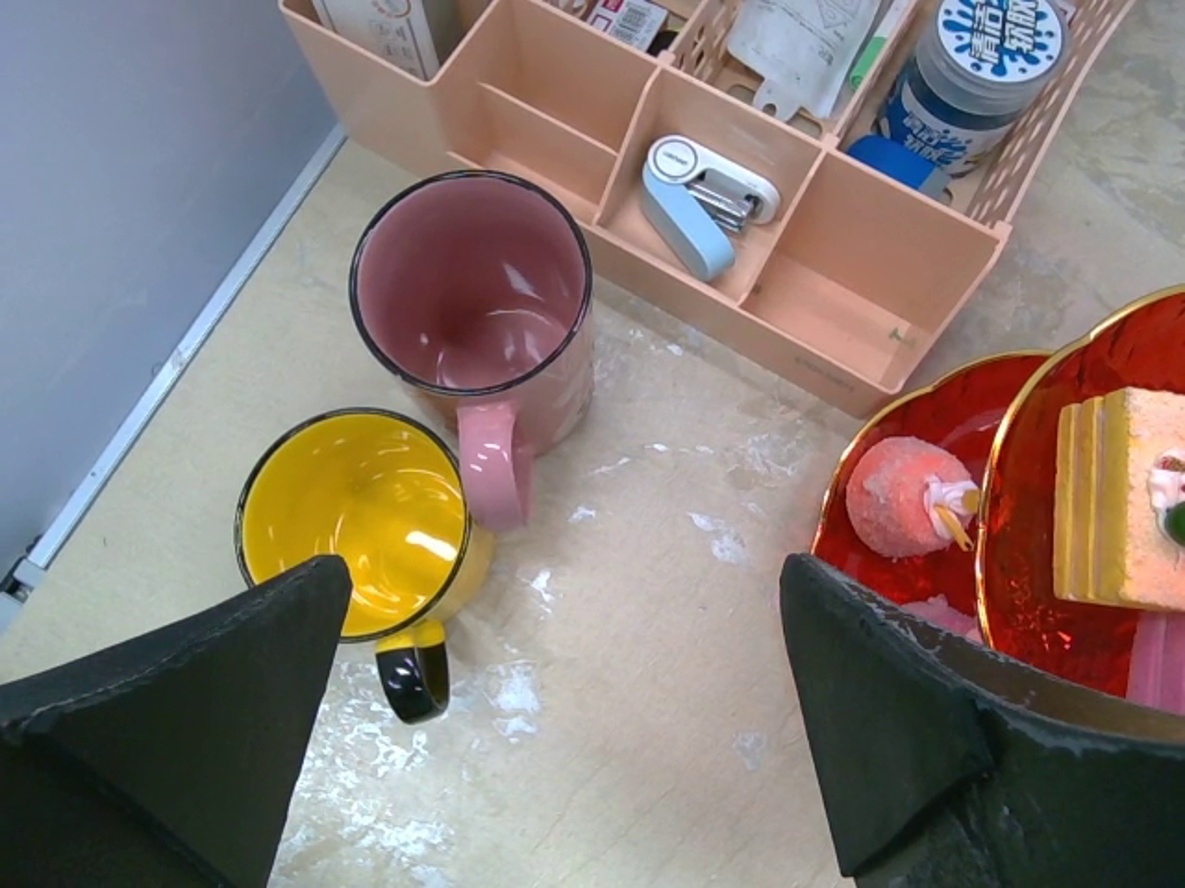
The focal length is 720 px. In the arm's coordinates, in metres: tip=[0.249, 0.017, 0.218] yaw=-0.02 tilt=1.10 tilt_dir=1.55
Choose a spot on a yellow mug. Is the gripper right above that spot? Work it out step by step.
Yellow mug: pixel (360, 485)
Where the gripper would land: (578, 615)
Offset right in the image ≈ -0.102 m
Offset up in the image ≈ 0.058 m
Image right, in the arm's axes = (cos(yaw), sin(yaw)) = (cos(-0.02), sin(-0.02)) = (1.000, -0.020)
Image up, in the arm's axes = (-sin(yaw), cos(yaw)) = (0.020, 1.000)
Move = offset right · image right + offset up · image up = -0.102 · (1.000, -0.020) + 0.058 · (0.020, 1.000) = (-0.101, 0.060) m
Target = tip + move = (0.249, 0.017) + (-0.101, 0.060) = (0.148, 0.077) m
Distance to move = √((-0.101)² + 0.060²) = 0.117 m
Lined up (within 0.02 m)? 0.117 ≥ 0.02, so no
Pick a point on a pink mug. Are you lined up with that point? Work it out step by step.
Pink mug: pixel (471, 272)
Where the gripper would land: (578, 615)
Offset right in the image ≈ -0.048 m
Offset up in the image ≈ 0.145 m
Image right, in the arm's axes = (cos(yaw), sin(yaw)) = (cos(-0.02), sin(-0.02)) = (1.000, -0.020)
Image up, in the arm's axes = (-sin(yaw), cos(yaw)) = (0.020, 1.000)
Move = offset right · image right + offset up · image up = -0.048 · (1.000, -0.020) + 0.145 · (0.020, 1.000) = (-0.045, 0.146) m
Target = tip + move = (0.249, 0.017) + (-0.045, 0.146) = (0.204, 0.163) m
Distance to move = √((-0.045)² + 0.146²) = 0.153 m
Lined up (within 0.02 m)? 0.153 ≥ 0.02, so no
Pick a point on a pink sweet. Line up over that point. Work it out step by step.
Pink sweet: pixel (885, 485)
Where the gripper would land: (578, 615)
Offset right in the image ≈ 0.132 m
Offset up in the image ≈ 0.052 m
Image right, in the arm's axes = (cos(yaw), sin(yaw)) = (cos(-0.02), sin(-0.02)) = (1.000, -0.020)
Image up, in the arm's axes = (-sin(yaw), cos(yaw)) = (0.020, 1.000)
Move = offset right · image right + offset up · image up = 0.132 · (1.000, -0.020) + 0.052 · (0.020, 1.000) = (0.133, 0.049) m
Target = tip + move = (0.249, 0.017) + (0.133, 0.049) = (0.382, 0.066) m
Distance to move = √(0.133² + 0.049²) = 0.142 m
Lined up before the move (within 0.02 m)? 0.142 ≥ 0.02, so no
